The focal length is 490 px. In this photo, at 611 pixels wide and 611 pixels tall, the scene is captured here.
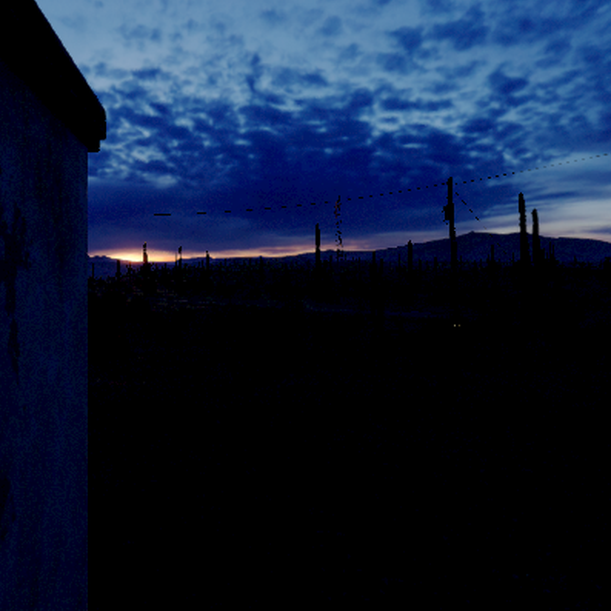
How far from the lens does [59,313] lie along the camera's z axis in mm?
2211

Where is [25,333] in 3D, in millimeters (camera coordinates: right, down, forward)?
(-1124, 106, 1799)

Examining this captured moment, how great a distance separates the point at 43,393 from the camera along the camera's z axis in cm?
203

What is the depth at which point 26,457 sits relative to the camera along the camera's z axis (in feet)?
6.09

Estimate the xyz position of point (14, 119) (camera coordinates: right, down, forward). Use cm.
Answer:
(-111, -70, 162)

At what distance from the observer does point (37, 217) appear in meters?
1.89

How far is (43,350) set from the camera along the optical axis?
6.60ft

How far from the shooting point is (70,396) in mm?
2416

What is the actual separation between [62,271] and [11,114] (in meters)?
0.85

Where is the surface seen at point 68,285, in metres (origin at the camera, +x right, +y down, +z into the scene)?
(-1.24, -0.11, 2.35)

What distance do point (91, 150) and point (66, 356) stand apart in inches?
49.1

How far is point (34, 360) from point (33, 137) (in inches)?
36.3

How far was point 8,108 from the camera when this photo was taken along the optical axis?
1.57m

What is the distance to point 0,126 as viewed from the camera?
1512mm

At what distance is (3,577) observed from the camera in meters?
1.68
